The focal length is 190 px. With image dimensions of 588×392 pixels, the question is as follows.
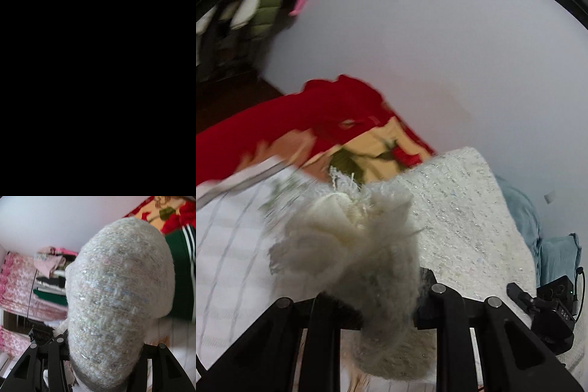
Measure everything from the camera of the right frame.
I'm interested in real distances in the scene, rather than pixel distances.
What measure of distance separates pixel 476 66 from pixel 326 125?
798 millimetres

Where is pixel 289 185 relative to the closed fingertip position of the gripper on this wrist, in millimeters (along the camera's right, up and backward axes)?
(-258, 70, -288)

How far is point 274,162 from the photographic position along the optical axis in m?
0.410

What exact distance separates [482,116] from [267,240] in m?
1.064

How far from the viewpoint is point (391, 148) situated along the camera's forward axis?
842mm

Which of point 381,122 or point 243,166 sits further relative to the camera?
point 381,122

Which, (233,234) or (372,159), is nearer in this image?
(233,234)

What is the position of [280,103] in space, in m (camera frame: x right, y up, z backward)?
(-0.408, 0.348, -0.529)

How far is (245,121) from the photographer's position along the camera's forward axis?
394mm

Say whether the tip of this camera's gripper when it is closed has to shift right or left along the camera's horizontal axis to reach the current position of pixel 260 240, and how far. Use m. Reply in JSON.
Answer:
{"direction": "left", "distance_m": 0.270}

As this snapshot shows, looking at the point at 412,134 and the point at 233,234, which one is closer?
the point at 233,234

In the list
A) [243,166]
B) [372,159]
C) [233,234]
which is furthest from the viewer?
[372,159]

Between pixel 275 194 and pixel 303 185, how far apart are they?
84mm

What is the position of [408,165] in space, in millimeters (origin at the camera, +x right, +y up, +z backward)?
(80, 144, -864)

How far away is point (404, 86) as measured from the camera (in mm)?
896

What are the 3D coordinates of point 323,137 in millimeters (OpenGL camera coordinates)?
(-239, 207, -592)

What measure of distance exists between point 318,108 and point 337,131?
145 millimetres

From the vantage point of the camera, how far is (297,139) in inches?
19.88

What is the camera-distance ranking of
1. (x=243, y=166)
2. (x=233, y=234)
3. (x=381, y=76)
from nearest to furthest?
(x=233, y=234) → (x=243, y=166) → (x=381, y=76)

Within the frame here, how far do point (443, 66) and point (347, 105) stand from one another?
1.782 feet

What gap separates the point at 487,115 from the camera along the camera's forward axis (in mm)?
834

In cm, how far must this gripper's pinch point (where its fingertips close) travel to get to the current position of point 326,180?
43.1

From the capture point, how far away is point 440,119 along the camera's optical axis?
3.087ft

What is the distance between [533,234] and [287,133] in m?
1.199

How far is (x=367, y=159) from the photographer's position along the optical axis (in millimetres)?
685

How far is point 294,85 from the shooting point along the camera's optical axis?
104.9cm

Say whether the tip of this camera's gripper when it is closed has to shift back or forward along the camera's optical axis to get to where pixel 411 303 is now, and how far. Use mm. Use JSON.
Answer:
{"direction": "back", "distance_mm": 54}
